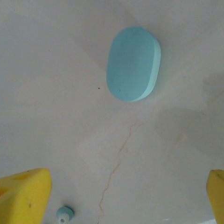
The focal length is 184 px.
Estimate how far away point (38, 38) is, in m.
0.218
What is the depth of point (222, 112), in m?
0.141
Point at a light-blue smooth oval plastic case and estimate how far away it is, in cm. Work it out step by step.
Position in the image: (133, 63)
Edges: (125, 100), (141, 27)
Apparent size = √((141 − 125)² + (100 − 27)²) = 75 px
Physical size ≈ 5.8 cm
Depth = focal length × physical size ÷ apparent size = 184 × 5.8 ÷ 75 = 14.2 cm
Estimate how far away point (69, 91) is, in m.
0.207
